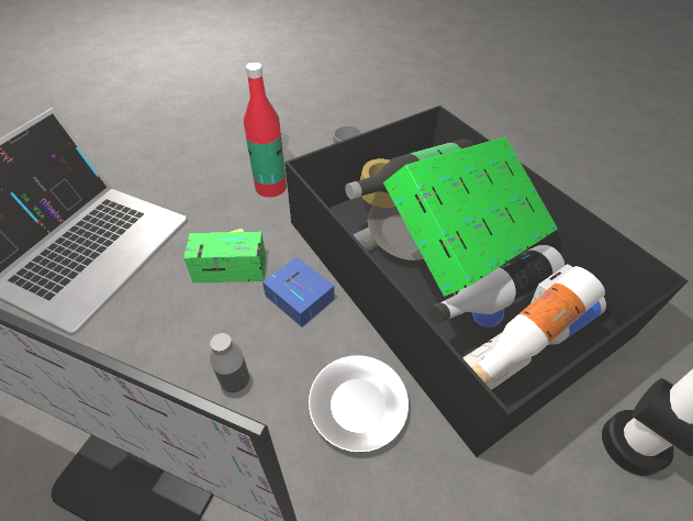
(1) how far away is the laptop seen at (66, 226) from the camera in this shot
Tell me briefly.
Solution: 98.2 cm, roughly.
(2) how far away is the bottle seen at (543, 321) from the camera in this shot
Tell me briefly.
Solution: 66.0 cm, roughly.
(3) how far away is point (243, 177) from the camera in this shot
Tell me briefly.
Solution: 111.8 cm, roughly.
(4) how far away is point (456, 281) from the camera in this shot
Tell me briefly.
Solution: 66.5 cm, roughly.
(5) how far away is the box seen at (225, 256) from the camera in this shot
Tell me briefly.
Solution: 84.8 cm, roughly.
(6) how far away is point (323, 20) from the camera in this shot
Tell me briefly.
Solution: 173.1 cm, roughly.
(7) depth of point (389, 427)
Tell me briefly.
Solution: It's roughly 71.1 cm from the lens.
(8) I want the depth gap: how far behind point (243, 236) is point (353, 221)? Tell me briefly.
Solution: 13.9 cm.
